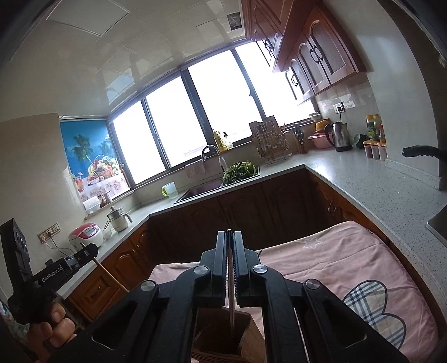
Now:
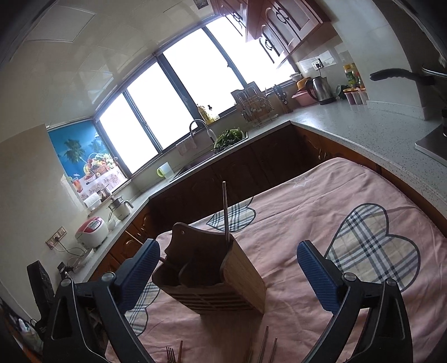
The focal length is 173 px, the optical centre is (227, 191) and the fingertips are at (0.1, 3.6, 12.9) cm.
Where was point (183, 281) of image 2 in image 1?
[197, 346]
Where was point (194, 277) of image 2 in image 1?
[208, 345]
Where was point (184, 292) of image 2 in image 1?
[195, 352]
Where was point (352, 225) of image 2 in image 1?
[355, 300]
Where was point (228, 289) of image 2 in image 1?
[240, 359]
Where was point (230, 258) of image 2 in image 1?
[247, 335]
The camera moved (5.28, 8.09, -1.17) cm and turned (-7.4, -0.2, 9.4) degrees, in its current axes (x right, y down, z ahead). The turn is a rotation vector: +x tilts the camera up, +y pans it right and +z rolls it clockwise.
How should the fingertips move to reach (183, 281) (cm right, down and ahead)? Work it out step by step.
Match in image 1: (197, 346)
Lens distortion: too large to triangulate
Depth by eye ≈ 20.9 cm
Right of the camera ≈ -5.9 cm
Down from the camera ≈ 12.3 cm
Offset = (right, down, depth) - fingertips = (-5.9, 12.3, 20.9) - (0.1, 3.6, 12.9) = (-6.0, 8.7, 8.0) cm
If I closed now, would that point be between the fingertips? no
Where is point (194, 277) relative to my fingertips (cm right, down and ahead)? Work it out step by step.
Match in image 1: (208, 345)
Lens distortion: too large to triangulate
Depth by eye ≈ 22.0 cm
Right of the camera ≈ -4.6 cm
Down from the camera ≈ 12.1 cm
Offset = (right, down, depth) - fingertips = (-4.6, 12.1, 22.0) - (0.1, 3.6, 12.9) = (-4.7, 8.5, 9.1) cm
If I closed now, would that point be between the fingertips? no
